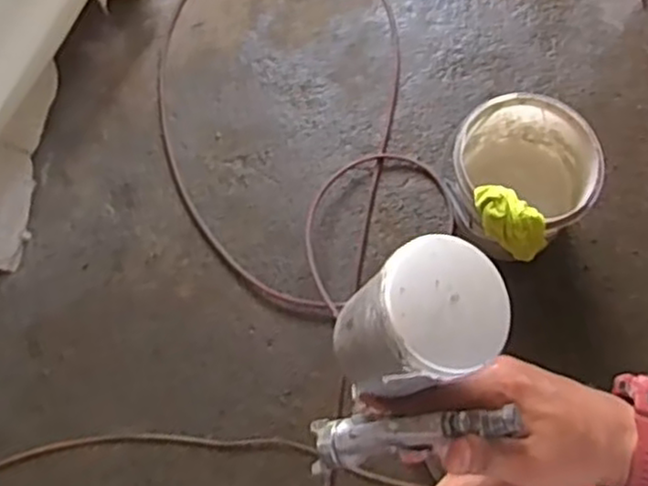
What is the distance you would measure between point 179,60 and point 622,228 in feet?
3.875

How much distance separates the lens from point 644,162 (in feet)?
5.437

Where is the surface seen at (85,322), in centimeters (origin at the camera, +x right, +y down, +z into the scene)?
(-50.3, 16.0, 168.1)

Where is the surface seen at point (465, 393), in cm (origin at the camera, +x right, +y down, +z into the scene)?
(9.5, 9.6, 47.1)

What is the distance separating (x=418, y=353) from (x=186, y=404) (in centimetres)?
132.9

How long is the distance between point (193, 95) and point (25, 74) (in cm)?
39.8

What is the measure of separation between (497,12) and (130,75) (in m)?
0.978

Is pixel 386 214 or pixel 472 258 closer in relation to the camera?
pixel 472 258

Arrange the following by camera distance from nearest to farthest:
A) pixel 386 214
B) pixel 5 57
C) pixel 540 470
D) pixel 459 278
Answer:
pixel 459 278, pixel 540 470, pixel 5 57, pixel 386 214

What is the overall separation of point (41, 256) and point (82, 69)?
1.569 ft

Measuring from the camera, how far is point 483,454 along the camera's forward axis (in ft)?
1.470

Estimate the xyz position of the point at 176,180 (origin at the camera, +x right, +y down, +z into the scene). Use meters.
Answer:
(-0.337, -0.158, 1.752)

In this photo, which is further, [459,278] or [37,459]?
[37,459]

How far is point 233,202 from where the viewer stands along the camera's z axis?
5.680ft

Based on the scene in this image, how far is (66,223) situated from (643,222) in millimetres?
1346

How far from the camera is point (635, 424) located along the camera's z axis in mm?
464

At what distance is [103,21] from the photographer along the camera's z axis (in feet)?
6.012

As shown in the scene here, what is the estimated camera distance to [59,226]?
173.8 centimetres

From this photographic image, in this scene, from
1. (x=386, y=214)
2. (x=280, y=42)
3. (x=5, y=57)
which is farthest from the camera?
(x=280, y=42)

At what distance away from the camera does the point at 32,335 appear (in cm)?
167.8

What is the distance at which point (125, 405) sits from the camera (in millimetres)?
1652

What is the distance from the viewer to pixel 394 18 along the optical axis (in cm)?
185.0

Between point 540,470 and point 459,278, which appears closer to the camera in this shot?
point 459,278
